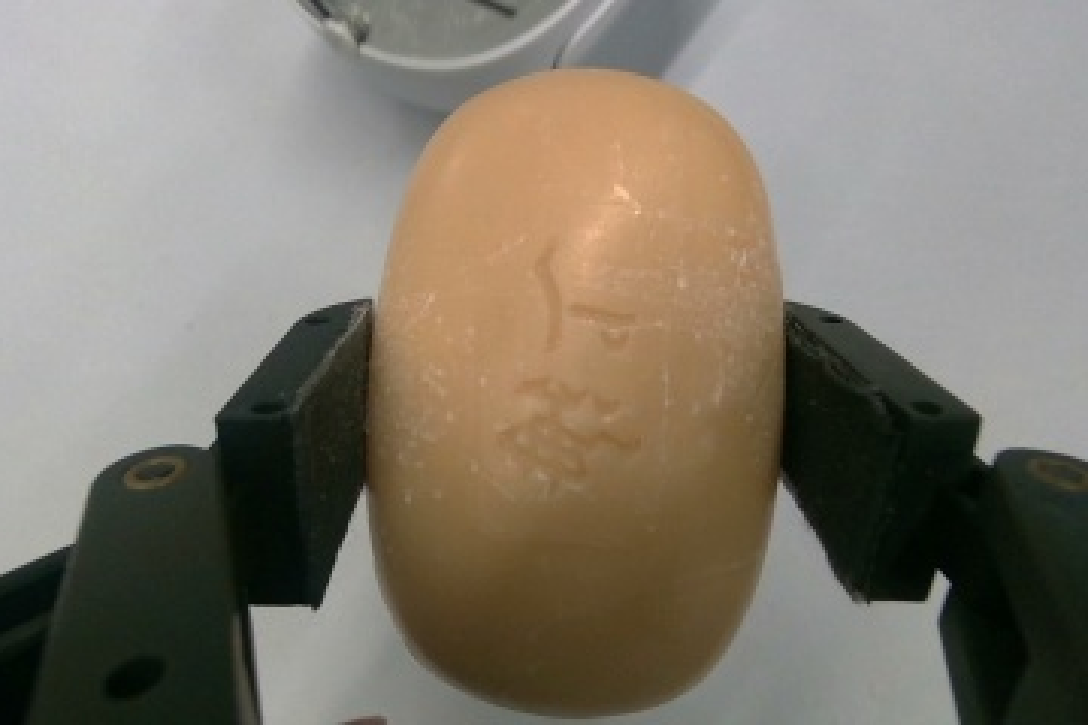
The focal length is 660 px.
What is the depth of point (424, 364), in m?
0.086
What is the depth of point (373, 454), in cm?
9.2
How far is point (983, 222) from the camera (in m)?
0.185
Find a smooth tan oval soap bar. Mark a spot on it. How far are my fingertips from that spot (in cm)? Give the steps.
Where the fingertips would meet: pixel (555, 334), depth ~ 10.8 cm
Smooth tan oval soap bar: pixel (575, 354), depth ~ 8.0 cm
Forward = object depth - fingertip depth = 8.0 - 10.8 = -2.8 cm
Right of the fingertips ~ 0.1 cm
Down from the fingertips ~ 0.4 cm
Distance = sqrt(forward**2 + right**2 + down**2) = sqrt((-2.8)**2 + 0.1**2 + 0.4**2) = 2.8 cm
